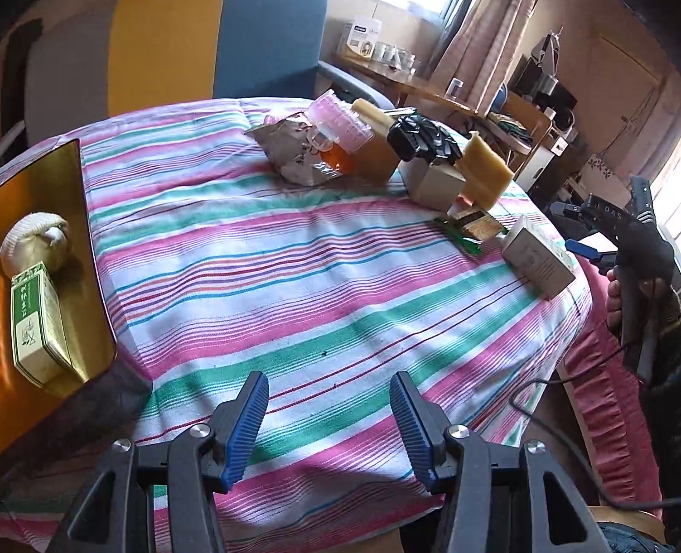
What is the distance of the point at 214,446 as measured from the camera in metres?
0.064

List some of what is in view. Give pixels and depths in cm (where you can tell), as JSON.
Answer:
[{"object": "striped tabletop", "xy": [289, 276], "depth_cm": 19.0}, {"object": "pale ball", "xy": [36, 245]}, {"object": "gold container", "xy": [81, 222]}, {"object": "green-and-white box", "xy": [36, 322]}]

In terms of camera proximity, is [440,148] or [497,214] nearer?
[440,148]

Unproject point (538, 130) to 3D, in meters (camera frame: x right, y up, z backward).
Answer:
(1.399, 1.074, -1.399)

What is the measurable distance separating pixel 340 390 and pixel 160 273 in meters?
0.141

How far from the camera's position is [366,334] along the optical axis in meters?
0.175

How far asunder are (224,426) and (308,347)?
90 millimetres

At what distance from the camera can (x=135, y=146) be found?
0.803ft

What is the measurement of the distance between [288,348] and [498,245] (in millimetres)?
286

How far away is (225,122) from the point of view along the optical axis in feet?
1.014

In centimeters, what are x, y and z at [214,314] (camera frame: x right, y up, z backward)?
(-7.6, -2.2, -15.5)

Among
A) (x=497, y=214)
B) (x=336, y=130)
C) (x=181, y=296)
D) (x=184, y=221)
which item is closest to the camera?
(x=181, y=296)

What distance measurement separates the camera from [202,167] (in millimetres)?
245

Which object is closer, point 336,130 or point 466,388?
point 466,388

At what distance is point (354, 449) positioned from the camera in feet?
0.426

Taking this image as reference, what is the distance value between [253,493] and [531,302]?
1.030ft

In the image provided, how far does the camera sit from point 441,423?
0.256 feet

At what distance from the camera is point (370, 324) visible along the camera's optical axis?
0.586 ft
